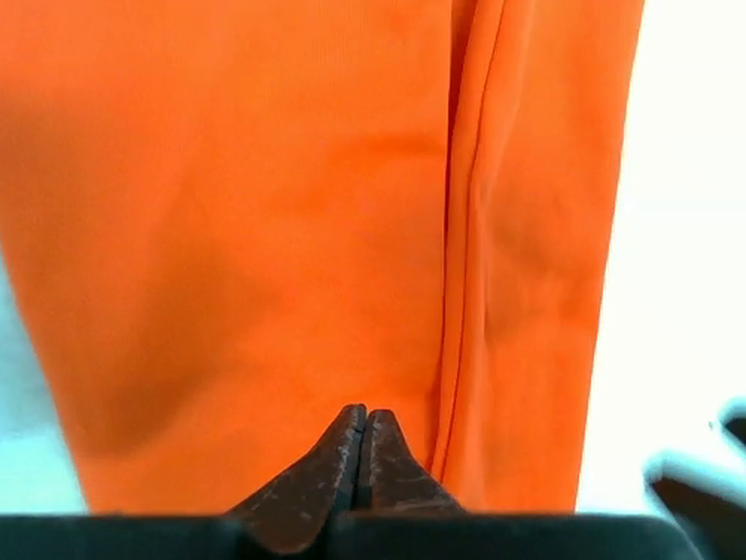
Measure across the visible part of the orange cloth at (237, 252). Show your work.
Actual size ~ 21.3 cm
Edges: (3, 252), (606, 252)
Size in pixels = 606 - 3 = 603 px
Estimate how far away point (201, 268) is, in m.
0.176
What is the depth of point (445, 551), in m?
0.033
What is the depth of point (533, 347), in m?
0.248
